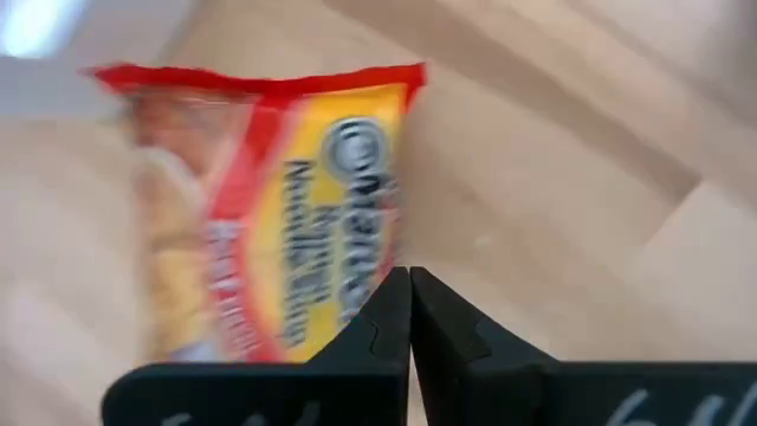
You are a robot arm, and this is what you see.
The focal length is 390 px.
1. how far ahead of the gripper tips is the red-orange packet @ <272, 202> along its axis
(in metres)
0.056 metres.
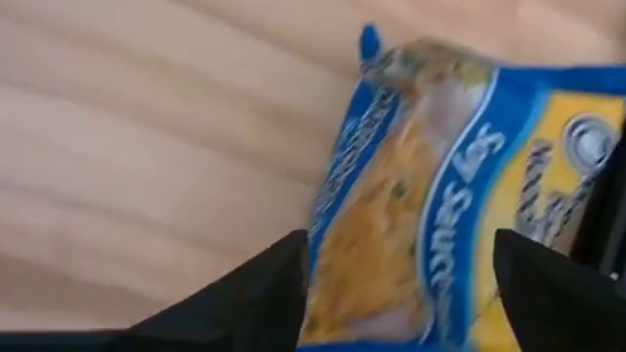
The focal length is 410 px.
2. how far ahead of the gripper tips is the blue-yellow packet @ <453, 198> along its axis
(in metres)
0.024 metres.
